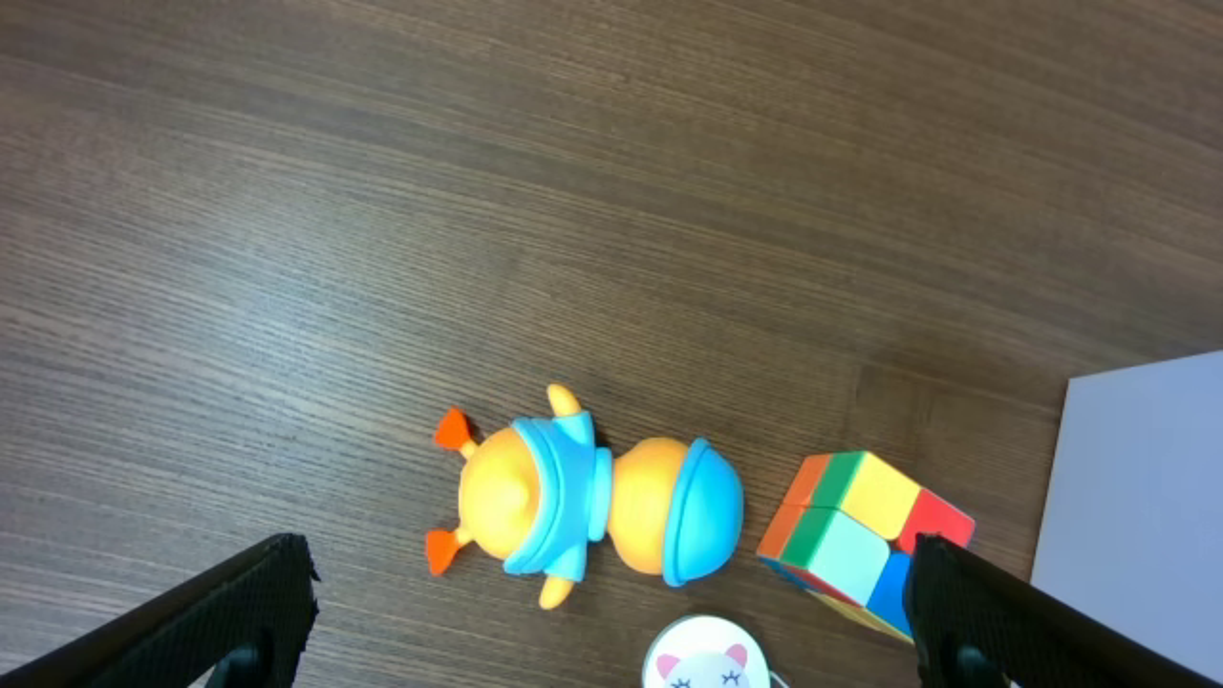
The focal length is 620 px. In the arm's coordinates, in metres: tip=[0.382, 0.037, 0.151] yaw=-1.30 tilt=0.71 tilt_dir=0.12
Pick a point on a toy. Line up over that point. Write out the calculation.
Toy: pixel (549, 497)
Going straight down, the gripper lands at: (562, 528)
Offset right in the image ≈ -0.004 m
Offset up in the image ≈ 0.011 m
Image right, in the arm's axes = (cos(yaw), sin(yaw)) = (cos(-1.30), sin(-1.30)) = (0.267, -0.964)
Image up, in the arm's axes = (-sin(yaw), cos(yaw)) = (0.964, 0.267)
Move = offset right * image right + offset up * image up = -0.004 * (0.267, -0.964) + 0.011 * (0.964, 0.267) = (0.010, 0.007) m
Target = tip + move = (0.382, 0.037) + (0.010, 0.007) = (0.392, 0.044) m
Length of the move = sqrt(0.010^2 + 0.007^2) = 0.012 m
Lined up before the move (within 0.02 m)? 0.012 < 0.02, so yes
